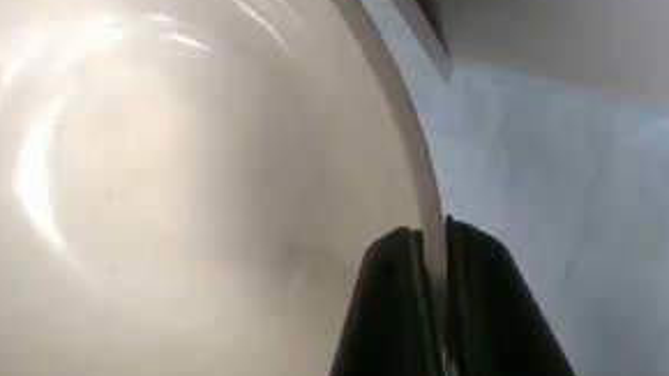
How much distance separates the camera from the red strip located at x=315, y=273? Not in the image.
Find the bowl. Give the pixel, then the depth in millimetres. x=38, y=250, 185 millimetres
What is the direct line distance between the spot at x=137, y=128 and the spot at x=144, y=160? Roughly 7 millimetres.
